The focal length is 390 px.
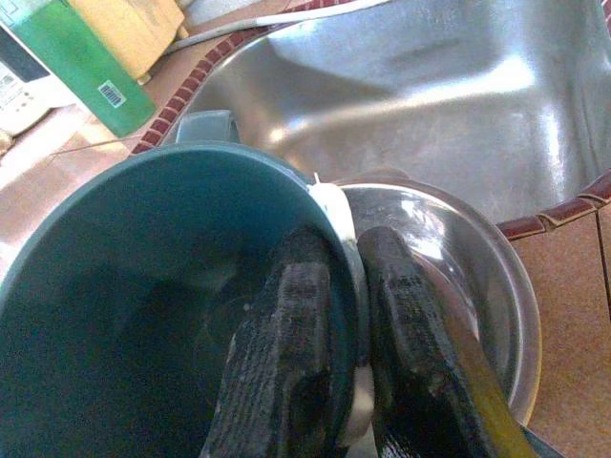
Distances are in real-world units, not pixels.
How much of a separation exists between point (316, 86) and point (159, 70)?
21.9 centimetres

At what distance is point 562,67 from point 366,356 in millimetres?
399

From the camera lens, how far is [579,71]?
0.965ft

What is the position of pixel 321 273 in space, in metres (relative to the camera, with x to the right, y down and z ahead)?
(0.002, 0.008, 0.061)

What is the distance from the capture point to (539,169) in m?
0.364

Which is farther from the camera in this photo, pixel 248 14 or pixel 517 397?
pixel 248 14

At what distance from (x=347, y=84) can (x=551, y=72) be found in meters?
0.228

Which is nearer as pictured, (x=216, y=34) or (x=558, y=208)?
(x=558, y=208)

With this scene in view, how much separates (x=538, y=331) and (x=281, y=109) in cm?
47.6

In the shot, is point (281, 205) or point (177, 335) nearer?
point (281, 205)

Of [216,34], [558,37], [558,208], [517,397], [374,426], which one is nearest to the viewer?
[374,426]

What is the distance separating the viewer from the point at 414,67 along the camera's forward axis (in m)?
0.456

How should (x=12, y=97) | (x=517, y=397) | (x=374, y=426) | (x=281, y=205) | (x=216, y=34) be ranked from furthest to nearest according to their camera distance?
1. (x=12, y=97)
2. (x=216, y=34)
3. (x=517, y=397)
4. (x=281, y=205)
5. (x=374, y=426)

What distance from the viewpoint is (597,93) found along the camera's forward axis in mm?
250

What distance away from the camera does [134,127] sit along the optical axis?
43.7 cm

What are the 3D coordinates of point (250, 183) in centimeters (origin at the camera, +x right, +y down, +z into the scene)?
(-1.2, -0.9, 8.6)

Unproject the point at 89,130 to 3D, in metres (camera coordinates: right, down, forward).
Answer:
(-0.291, -0.125, 0.512)

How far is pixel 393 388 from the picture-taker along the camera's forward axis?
53 millimetres

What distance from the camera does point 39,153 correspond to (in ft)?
1.809

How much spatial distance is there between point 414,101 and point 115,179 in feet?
1.531

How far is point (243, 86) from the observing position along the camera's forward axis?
1.661ft

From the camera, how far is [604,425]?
120 mm

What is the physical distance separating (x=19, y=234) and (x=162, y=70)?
0.901ft
